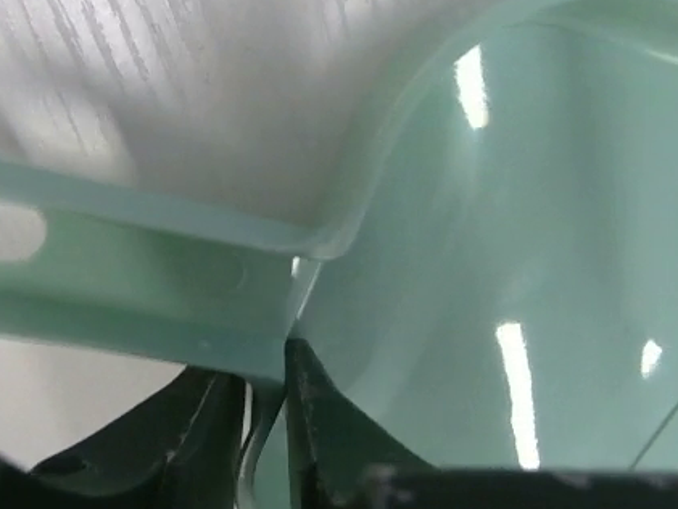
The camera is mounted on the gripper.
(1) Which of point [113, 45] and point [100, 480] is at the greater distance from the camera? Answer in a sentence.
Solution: Point [113, 45] is the more distant one.
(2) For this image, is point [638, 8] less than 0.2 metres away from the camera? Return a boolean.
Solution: true
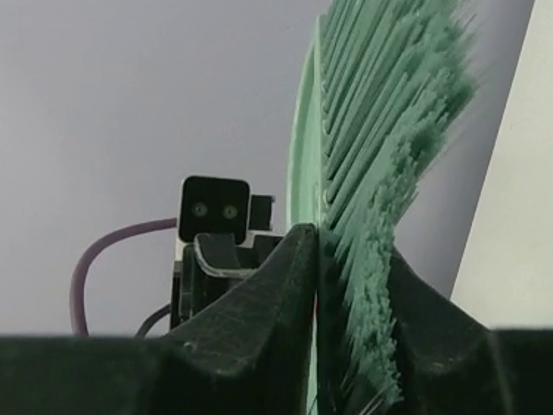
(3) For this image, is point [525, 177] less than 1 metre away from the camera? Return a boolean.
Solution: true
